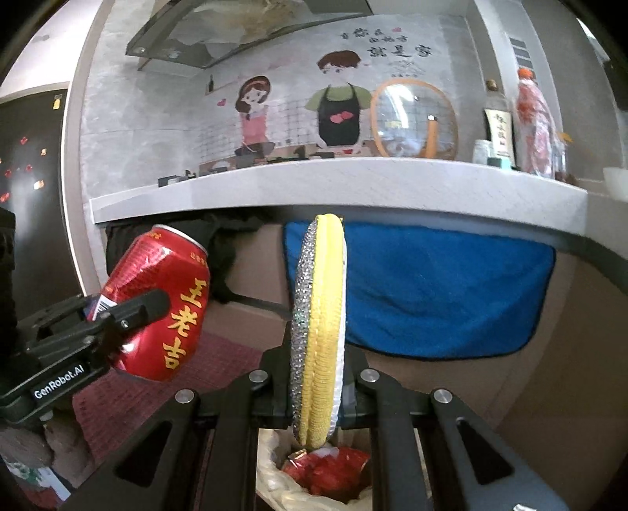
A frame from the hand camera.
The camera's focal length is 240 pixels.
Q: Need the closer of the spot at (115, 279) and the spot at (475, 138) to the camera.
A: spot at (115, 279)
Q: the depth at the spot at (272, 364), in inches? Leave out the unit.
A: 3.4
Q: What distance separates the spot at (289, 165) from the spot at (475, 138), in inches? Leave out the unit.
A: 27.6
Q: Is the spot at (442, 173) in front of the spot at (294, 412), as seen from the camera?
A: no
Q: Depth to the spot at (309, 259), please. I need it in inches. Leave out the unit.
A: 2.9
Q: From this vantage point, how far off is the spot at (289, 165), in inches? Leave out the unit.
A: 10.5
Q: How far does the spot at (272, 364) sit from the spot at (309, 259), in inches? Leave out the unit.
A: 1.7
